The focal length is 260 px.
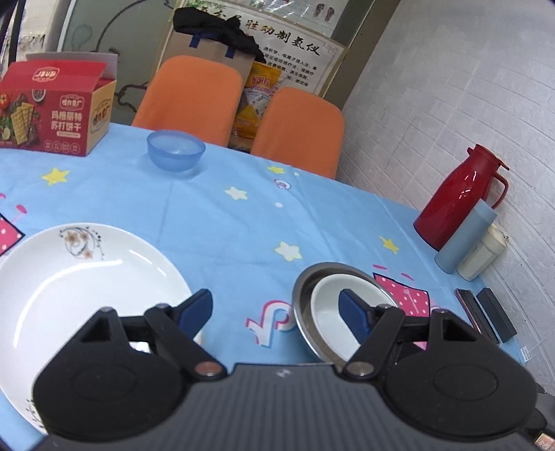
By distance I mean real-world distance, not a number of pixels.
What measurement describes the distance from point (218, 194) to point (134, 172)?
139mm

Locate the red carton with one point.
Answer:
(52,115)

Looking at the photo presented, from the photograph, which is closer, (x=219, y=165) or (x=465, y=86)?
(x=219, y=165)

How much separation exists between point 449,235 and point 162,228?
0.633 metres

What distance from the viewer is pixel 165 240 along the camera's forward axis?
0.271 metres

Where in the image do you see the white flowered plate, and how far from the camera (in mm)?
(80,277), 168 mm

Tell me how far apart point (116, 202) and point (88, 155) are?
14.5 centimetres

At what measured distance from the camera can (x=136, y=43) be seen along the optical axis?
3.079 ft

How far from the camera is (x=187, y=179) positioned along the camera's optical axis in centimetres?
38.2

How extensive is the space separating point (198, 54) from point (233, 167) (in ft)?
2.790

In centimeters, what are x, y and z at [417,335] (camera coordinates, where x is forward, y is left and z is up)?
(8.9, -5.3, -4.2)

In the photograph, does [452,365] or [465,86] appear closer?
[452,365]

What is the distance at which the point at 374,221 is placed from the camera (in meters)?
0.549

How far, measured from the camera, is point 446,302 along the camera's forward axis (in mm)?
409

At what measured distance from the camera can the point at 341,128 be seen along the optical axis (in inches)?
40.65

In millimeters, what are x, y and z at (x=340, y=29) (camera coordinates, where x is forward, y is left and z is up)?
(1068, -291, 1095)

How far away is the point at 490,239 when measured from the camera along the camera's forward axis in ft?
1.526

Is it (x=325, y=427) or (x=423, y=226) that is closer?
(x=325, y=427)

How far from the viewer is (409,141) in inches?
34.37
